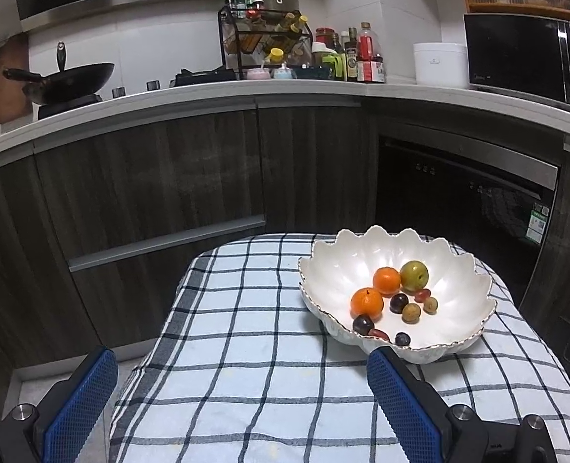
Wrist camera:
Q1. Work out how far the spot at pixel x=143, y=85 is from the camera's viewpoint. Give it in cm.
A1. 105.6 centimeters

Q2. Work out how far the spot at pixel x=257, y=321 is from the camera's viewpoint. Give it in cm.
A2. 39.9 centimeters

Q3. Work out how far the spot at pixel x=349, y=41 is from the camera's viewpoint. Give it in cm.
A3. 97.8 centimeters

